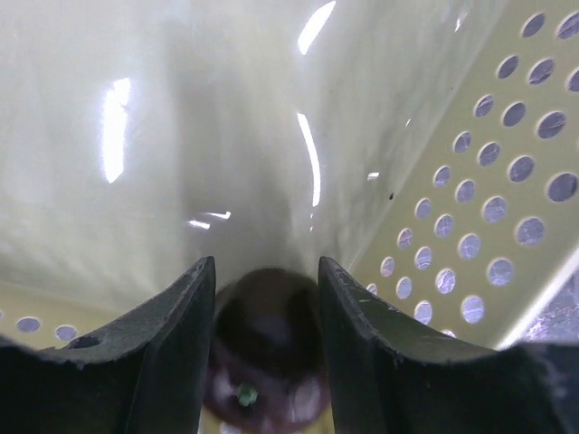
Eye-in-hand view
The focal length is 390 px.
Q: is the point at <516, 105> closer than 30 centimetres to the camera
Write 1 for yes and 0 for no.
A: 1
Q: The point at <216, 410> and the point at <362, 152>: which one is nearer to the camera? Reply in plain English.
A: Of the point at <216, 410> and the point at <362, 152>, nearest the camera position is the point at <216, 410>.
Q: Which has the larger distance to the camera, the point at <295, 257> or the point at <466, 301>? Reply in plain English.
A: Comparing the point at <295, 257> with the point at <466, 301>, the object at greater depth is the point at <295, 257>.
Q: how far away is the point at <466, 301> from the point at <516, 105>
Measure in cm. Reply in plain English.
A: The point at <516, 105> and the point at <466, 301> sit about 6.7 centimetres from each other.
